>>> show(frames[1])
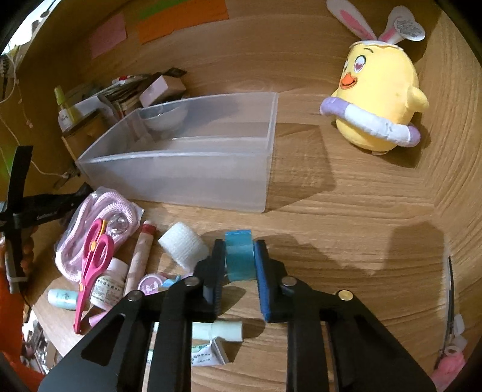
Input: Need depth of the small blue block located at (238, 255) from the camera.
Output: 4.5 inches
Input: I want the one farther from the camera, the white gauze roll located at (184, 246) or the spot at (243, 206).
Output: the spot at (243, 206)
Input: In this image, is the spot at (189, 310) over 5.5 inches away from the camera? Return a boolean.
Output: false
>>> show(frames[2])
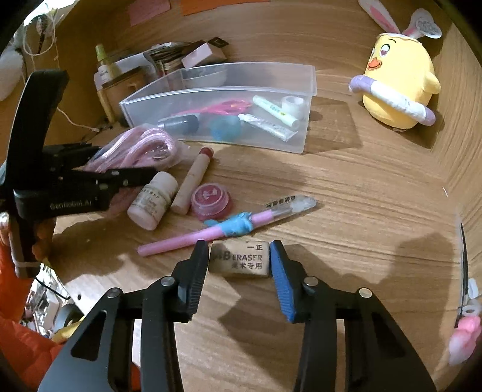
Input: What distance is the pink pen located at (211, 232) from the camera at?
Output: 5.3 inches
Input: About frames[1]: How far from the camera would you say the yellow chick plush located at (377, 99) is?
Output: 5.9 inches
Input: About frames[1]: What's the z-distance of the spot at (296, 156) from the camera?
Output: 9.4 inches
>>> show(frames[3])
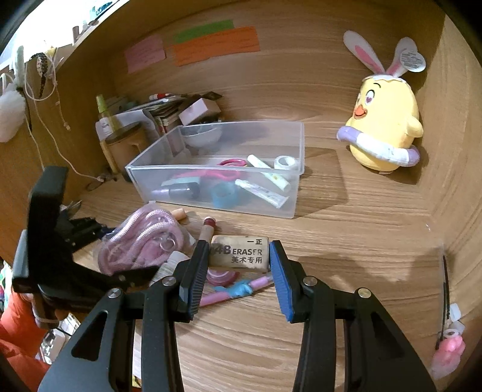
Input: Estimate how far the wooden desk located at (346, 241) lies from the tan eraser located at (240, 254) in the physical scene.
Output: 5.7 inches
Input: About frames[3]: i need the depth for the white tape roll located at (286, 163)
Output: 11.4 inches
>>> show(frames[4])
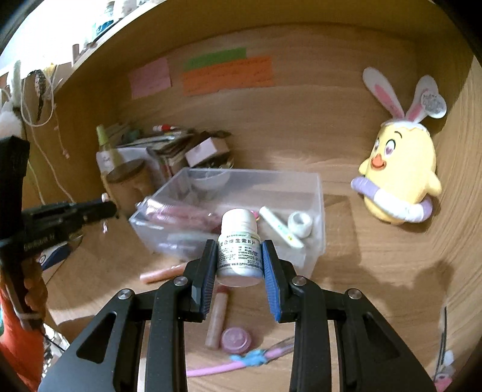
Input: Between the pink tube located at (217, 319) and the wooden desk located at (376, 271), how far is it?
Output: 8.6 inches
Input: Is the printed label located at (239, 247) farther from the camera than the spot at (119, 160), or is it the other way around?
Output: the spot at (119, 160)
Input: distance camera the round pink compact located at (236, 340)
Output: 5.9 inches
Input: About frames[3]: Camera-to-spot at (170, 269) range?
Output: 6.6 inches
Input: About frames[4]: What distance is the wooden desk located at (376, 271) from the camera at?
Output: 7.5 inches
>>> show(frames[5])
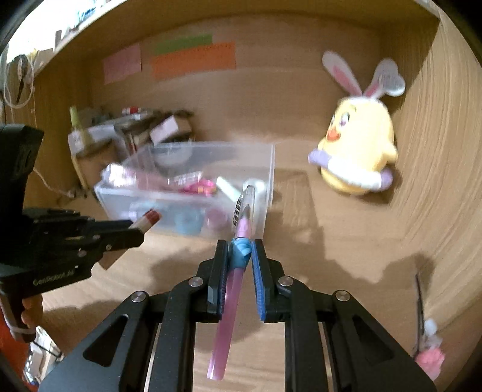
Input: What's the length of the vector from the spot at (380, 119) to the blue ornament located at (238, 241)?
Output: 10.8 inches
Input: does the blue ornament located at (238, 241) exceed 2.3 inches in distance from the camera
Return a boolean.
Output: true
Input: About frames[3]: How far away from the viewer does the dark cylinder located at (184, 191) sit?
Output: 10.1 inches
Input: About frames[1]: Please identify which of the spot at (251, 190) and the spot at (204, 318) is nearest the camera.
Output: the spot at (204, 318)
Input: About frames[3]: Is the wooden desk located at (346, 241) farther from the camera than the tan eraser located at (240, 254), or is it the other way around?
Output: the wooden desk
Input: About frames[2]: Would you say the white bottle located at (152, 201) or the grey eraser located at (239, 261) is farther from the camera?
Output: the white bottle
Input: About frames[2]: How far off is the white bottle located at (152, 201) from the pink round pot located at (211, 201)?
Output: 1.9 inches
